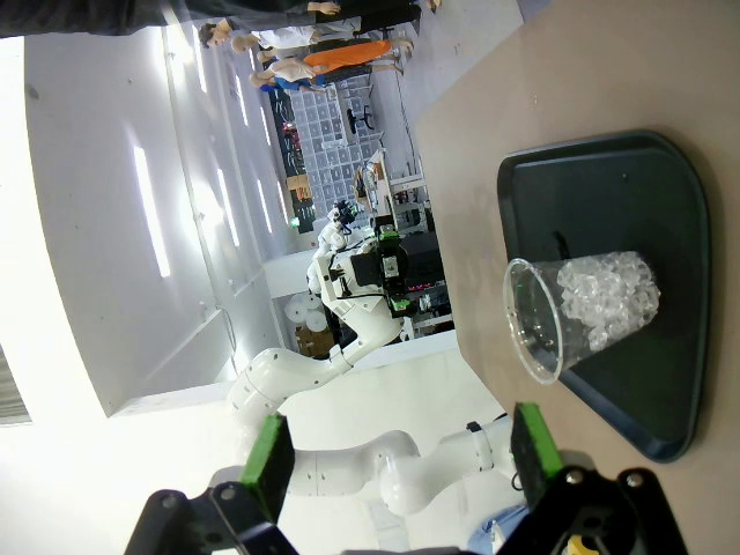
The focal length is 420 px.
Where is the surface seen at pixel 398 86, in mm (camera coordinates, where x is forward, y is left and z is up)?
(4406, -327, 2382)

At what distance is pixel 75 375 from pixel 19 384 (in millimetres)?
536

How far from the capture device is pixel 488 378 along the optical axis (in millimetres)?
812

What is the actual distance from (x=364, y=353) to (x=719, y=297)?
2.191 feet

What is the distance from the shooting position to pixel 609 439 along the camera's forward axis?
1.225 ft

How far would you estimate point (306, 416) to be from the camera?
189.0 centimetres

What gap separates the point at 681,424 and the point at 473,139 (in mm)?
484

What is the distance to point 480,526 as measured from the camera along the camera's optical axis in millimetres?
2150

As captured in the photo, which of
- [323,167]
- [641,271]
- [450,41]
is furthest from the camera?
[323,167]

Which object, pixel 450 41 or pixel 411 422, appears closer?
pixel 411 422

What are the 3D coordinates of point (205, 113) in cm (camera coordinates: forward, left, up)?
(432.8, 195.3, 209.6)

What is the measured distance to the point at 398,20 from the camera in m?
2.955

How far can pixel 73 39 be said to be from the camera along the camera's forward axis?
6.292 ft

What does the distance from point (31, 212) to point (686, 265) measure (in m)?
2.520

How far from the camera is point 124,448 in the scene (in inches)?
72.64

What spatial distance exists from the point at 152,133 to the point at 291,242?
3534 mm

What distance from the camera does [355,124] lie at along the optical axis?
5.901 m

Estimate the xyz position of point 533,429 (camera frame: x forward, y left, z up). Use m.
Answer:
(0.111, -0.048, -0.041)

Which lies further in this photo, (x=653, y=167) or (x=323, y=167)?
(x=323, y=167)

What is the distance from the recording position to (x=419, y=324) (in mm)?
2903

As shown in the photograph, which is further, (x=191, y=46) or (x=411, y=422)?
(x=191, y=46)

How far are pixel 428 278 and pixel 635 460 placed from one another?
7.382 feet

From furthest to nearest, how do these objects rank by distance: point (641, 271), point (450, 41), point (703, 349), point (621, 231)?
1. point (450, 41)
2. point (621, 231)
3. point (641, 271)
4. point (703, 349)
